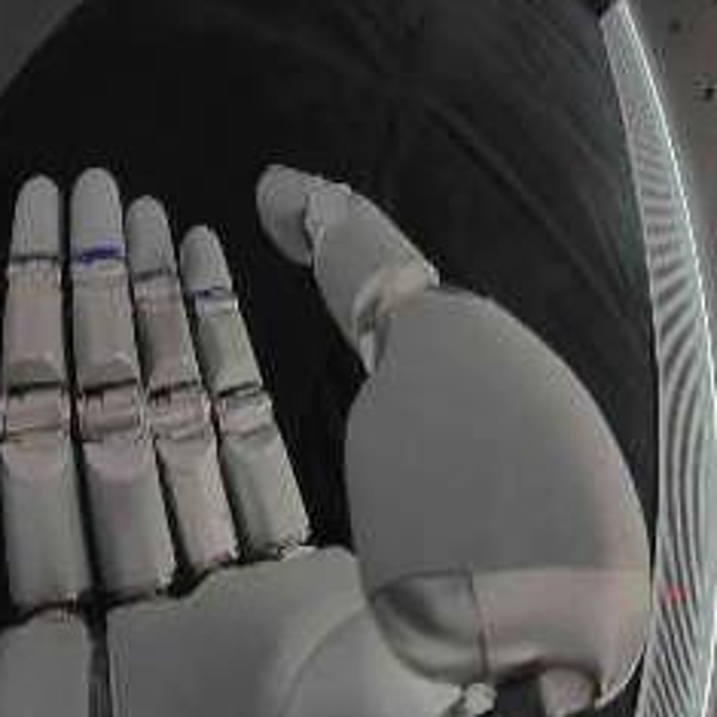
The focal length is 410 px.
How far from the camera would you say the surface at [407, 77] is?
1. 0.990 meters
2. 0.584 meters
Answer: 1
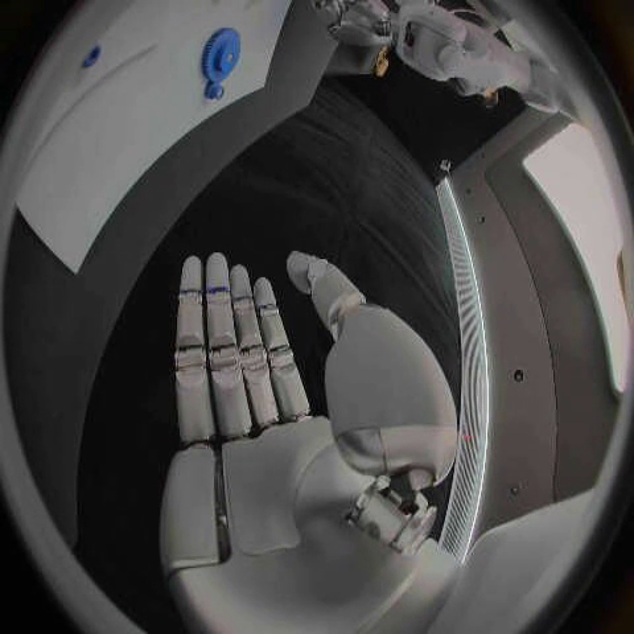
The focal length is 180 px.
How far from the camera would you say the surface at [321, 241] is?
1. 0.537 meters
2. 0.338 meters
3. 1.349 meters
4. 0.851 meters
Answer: 4
